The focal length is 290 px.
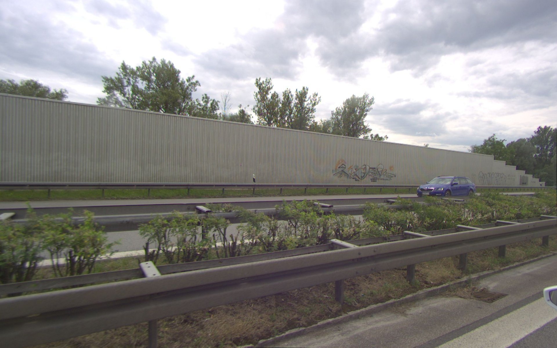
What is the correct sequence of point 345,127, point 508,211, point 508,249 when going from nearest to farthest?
1. point 508,249
2. point 508,211
3. point 345,127

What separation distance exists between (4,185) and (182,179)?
759 centimetres

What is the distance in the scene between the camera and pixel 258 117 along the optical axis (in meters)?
50.9

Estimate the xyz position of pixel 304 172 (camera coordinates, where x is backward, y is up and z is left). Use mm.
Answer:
(-21731, 269, -1834)

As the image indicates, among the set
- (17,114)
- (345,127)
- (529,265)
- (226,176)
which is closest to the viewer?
(529,265)

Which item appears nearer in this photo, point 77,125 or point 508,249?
point 508,249

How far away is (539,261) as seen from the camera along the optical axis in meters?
5.46

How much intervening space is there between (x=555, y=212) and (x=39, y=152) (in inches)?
761

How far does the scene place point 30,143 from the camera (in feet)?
43.6

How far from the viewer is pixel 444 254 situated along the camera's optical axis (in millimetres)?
3726

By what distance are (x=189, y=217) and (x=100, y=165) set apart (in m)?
14.0

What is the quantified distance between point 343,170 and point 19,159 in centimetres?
2033

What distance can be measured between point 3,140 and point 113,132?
4.30 meters

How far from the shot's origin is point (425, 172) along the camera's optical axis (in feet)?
100

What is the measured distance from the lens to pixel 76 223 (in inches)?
112

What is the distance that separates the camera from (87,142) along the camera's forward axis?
1443 cm

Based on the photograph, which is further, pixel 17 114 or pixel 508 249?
pixel 17 114

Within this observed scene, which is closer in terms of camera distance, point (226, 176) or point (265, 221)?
point (265, 221)

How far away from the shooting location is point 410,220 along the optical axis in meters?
4.57

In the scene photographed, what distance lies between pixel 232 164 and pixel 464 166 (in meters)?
30.2

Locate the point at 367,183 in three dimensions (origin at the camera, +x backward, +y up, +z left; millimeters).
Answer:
(-22998, -590, -6969)

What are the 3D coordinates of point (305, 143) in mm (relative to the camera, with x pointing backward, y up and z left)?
(-21637, 2371, -1862)

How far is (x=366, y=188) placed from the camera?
23456 mm
